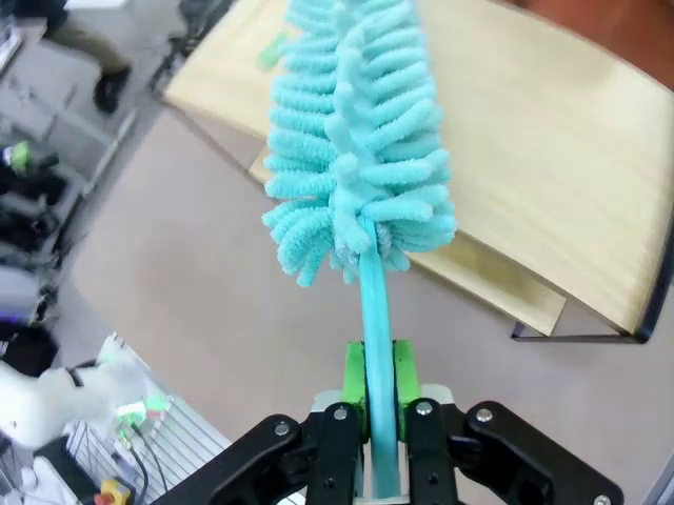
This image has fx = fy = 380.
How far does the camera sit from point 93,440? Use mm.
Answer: 764 millimeters
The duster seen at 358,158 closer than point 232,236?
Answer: Yep
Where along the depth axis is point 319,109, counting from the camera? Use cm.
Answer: 15.0 centimeters
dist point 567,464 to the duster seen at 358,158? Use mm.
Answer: 121 millimeters
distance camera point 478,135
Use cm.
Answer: 19.7 centimeters
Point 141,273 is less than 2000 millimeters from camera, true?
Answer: Yep
